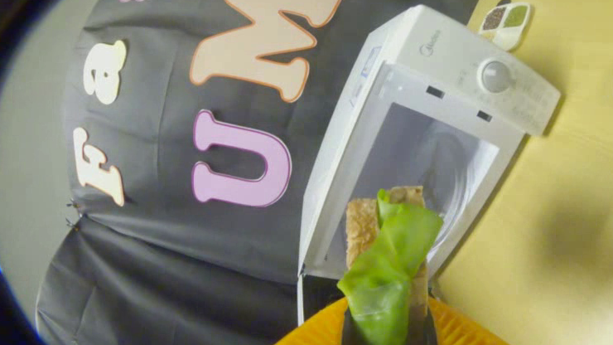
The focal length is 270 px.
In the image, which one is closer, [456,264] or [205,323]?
[456,264]

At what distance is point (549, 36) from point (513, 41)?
8.8 cm

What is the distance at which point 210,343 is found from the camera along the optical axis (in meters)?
0.79

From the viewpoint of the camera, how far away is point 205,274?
2.589 feet

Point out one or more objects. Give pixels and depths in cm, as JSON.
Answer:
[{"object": "microwave oven", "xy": [450, 90], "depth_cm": 25.5}, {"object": "sandwich", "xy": [385, 248], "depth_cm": 10.8}]

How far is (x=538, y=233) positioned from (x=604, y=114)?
0.20 metres

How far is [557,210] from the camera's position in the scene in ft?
0.70

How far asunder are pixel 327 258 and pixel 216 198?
51.0 cm

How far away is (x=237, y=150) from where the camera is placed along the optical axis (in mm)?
716

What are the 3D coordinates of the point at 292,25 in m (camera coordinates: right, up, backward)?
(-0.063, 0.394, -0.550)

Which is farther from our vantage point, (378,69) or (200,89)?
(200,89)

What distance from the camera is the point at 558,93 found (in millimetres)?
219

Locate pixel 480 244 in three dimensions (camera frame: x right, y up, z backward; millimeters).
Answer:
(263, -127, -337)

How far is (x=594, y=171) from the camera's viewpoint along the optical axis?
0.17 m

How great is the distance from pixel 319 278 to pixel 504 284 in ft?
0.88

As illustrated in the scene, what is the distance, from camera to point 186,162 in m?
0.73

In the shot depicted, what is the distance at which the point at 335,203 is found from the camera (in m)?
0.34

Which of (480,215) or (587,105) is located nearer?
(587,105)
